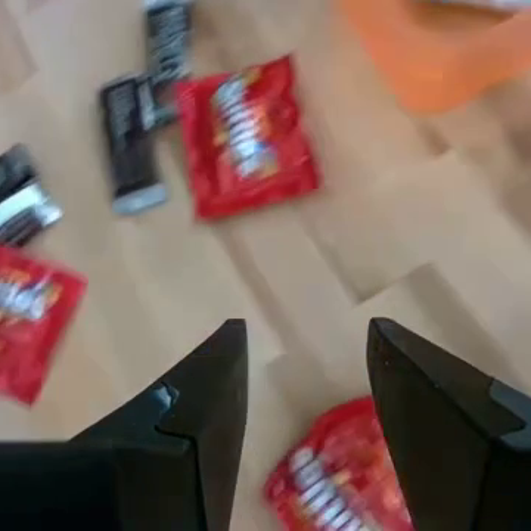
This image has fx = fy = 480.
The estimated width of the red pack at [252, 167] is 6 centimetres.
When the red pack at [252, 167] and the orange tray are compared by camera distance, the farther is the red pack.
